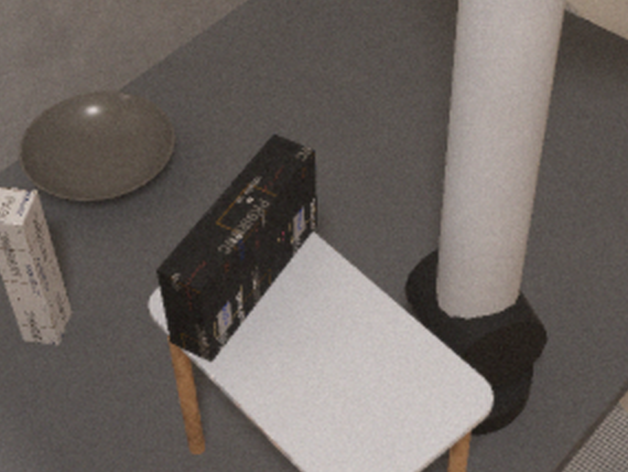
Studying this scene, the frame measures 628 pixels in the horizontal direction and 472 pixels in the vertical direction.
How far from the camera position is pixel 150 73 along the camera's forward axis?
1.491m

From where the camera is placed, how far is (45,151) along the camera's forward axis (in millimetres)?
1387

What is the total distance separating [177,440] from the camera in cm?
114.7

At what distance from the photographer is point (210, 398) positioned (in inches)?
46.32

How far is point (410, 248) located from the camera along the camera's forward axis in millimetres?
1295

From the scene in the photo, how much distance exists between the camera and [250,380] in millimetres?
932

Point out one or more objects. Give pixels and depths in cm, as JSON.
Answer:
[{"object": "bowl", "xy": [95, 146], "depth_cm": 140.3}]

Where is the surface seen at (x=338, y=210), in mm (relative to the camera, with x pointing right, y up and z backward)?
(27, 28, -1333)

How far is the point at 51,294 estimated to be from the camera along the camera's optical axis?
3.880 ft

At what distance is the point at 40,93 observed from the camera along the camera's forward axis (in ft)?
5.802
